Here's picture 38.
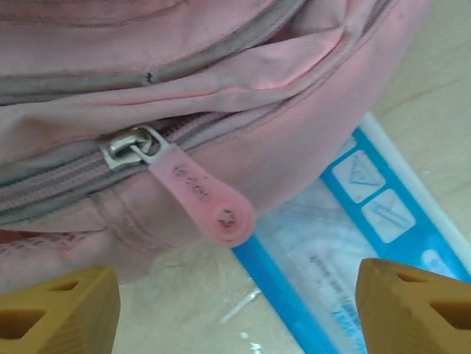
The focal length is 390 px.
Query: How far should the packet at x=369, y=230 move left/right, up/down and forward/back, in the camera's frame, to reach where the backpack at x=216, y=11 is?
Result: Left 63 mm, up 77 mm, back 49 mm.
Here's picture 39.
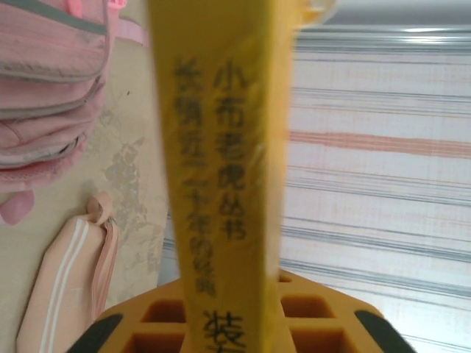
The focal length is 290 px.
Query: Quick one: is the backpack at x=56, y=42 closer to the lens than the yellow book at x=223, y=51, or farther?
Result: Farther.
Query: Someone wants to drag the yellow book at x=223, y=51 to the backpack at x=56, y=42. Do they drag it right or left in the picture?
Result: Left.
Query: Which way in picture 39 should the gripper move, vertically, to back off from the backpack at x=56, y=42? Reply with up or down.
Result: Down.
